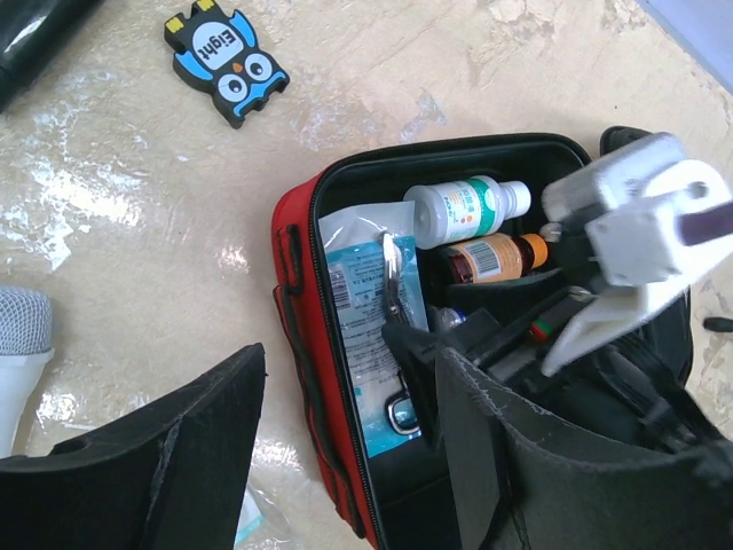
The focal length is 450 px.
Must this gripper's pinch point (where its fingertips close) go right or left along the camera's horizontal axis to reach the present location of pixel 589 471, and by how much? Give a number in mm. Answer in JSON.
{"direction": "right", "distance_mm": 31}

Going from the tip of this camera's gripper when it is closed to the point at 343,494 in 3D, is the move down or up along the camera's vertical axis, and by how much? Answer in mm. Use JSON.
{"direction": "down", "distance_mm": 110}

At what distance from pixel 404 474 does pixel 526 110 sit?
13.12 inches

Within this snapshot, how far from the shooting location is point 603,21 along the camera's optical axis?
0.458 meters

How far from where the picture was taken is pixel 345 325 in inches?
11.76

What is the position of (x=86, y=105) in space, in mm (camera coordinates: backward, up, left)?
(-260, 102, 169)

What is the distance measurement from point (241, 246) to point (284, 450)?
144mm

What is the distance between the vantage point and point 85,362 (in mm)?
258

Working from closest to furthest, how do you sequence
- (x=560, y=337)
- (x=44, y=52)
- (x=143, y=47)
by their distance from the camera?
(x=560, y=337), (x=44, y=52), (x=143, y=47)

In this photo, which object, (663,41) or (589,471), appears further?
(663,41)

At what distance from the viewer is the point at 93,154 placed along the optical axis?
0.856 ft

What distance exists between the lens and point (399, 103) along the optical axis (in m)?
0.351

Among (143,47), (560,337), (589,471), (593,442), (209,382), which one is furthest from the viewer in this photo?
(143,47)

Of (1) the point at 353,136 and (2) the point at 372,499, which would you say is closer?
(2) the point at 372,499

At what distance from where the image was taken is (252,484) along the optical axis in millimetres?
299

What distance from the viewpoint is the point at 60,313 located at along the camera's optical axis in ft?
0.829

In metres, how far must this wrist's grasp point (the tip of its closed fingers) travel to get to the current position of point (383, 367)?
0.172

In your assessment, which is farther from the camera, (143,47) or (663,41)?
(663,41)

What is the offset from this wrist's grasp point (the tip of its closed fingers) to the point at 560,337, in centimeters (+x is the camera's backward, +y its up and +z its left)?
(-3.3, 0.0, -8.4)

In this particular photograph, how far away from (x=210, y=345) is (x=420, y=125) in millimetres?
231

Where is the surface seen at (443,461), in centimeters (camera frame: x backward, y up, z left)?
(-35.3, -14.5, -5.5)

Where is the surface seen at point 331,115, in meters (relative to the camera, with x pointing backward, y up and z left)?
(-0.326, 0.120, 0.031)

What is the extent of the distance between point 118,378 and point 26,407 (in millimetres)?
46

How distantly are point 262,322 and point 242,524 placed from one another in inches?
5.24

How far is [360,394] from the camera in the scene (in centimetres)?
31.0

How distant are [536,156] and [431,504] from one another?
10.65 inches

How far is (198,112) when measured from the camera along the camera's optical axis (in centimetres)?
28.7
